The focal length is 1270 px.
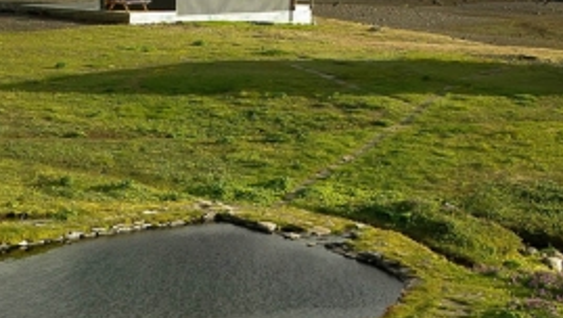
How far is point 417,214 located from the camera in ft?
114

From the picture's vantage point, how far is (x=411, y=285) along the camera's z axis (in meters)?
28.7

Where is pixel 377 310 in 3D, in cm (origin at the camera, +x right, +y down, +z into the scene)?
(200, 318, 2687)

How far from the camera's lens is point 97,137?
43.9 metres

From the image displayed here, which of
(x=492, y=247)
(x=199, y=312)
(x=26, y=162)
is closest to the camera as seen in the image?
(x=199, y=312)

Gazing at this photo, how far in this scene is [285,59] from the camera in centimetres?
6081

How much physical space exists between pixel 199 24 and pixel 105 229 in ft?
146

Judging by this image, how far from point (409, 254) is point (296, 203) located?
5.86 metres

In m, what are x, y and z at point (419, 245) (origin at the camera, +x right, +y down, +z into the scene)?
(3.46, 2.20, 32.64)

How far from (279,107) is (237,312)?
23406 millimetres

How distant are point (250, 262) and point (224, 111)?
1867 cm

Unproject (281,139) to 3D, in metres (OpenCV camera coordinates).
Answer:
(-0.02, -0.69, 44.67)

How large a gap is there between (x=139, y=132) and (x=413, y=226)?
13.9 meters

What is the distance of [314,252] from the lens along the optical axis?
1239 inches

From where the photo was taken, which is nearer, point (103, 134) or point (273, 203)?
point (273, 203)

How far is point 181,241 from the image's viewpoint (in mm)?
31838

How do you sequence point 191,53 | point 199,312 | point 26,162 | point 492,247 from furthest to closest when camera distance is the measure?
point 191,53
point 26,162
point 492,247
point 199,312

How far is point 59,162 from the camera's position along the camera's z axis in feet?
131

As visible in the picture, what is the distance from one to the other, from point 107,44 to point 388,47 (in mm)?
15065

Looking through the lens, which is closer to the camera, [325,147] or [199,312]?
[199,312]

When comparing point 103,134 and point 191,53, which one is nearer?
point 103,134

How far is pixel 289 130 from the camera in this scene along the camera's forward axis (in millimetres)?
45986

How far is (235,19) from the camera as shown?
79.1 meters
